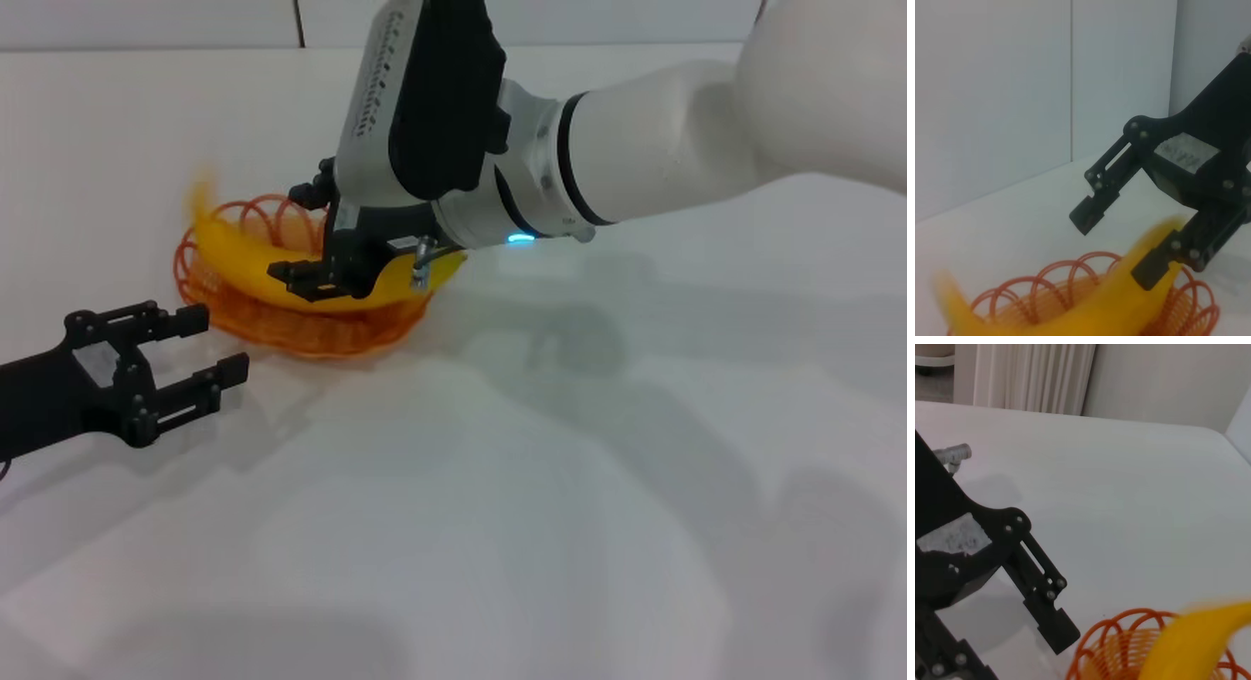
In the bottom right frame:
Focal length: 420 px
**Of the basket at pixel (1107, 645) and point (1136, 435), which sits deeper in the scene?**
Point (1136, 435)

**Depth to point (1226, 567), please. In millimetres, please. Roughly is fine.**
388 mm

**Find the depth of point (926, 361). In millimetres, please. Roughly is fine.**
1771 mm

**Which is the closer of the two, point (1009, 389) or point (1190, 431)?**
Point (1190, 431)

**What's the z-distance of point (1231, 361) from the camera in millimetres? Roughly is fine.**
679 mm

